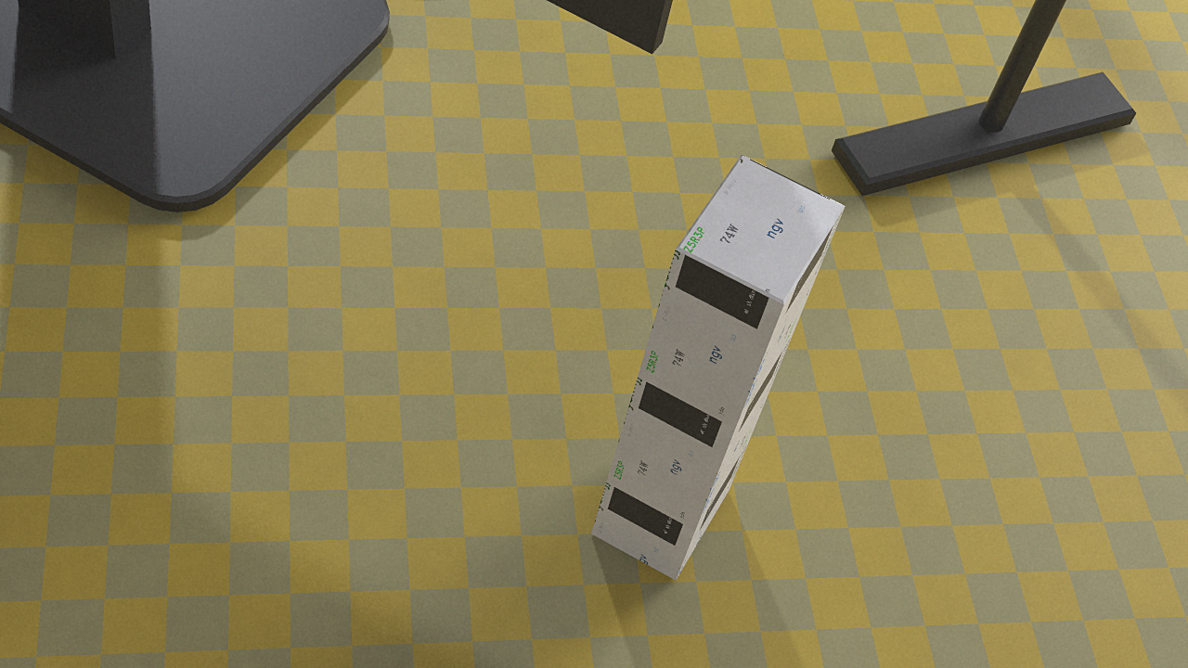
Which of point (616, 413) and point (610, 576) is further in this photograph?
point (616, 413)

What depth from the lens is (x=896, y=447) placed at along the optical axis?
716mm

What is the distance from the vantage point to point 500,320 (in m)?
0.725

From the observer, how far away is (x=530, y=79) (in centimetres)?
81.3

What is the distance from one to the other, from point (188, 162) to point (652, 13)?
0.234 metres

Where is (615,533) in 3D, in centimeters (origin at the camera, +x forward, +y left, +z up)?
(65.9, -0.8, -7.8)

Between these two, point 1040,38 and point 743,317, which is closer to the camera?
point 743,317

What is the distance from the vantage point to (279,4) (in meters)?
0.803

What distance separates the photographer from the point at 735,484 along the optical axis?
693mm

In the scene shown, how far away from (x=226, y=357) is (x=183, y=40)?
0.173m

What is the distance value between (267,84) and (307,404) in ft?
0.555

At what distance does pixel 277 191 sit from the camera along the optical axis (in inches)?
29.46

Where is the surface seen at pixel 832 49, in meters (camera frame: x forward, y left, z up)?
(0.857, -0.120, 0.143)

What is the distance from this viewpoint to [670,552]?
0.649 meters

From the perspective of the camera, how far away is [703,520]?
0.646m

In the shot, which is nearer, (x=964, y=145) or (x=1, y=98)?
(x=1, y=98)

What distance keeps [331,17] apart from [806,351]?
275mm
